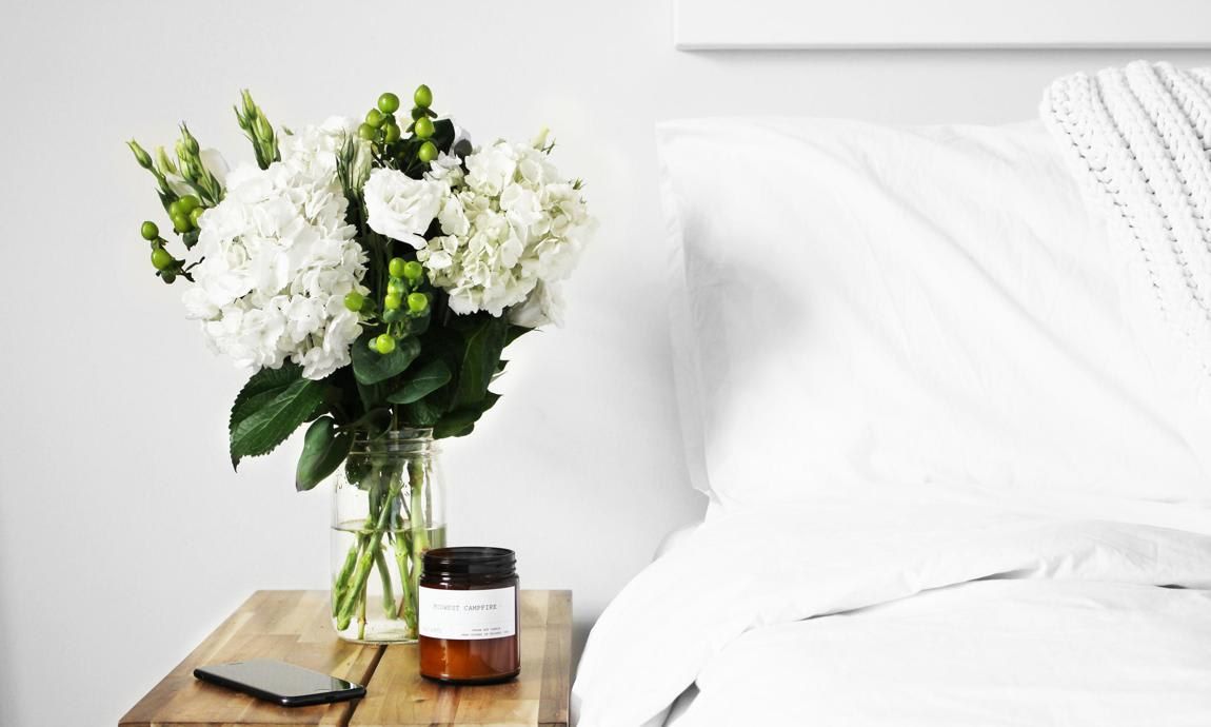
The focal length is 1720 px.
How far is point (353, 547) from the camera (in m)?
1.338
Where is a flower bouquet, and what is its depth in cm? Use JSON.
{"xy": [365, 309], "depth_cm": 125.1}
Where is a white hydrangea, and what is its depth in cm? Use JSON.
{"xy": [281, 260], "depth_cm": 121.6}
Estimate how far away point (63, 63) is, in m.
1.579
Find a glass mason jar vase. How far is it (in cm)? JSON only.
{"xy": [382, 533], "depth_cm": 133.0}
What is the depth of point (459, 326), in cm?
132.8
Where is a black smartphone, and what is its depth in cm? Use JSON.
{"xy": [280, 683], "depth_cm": 120.2}
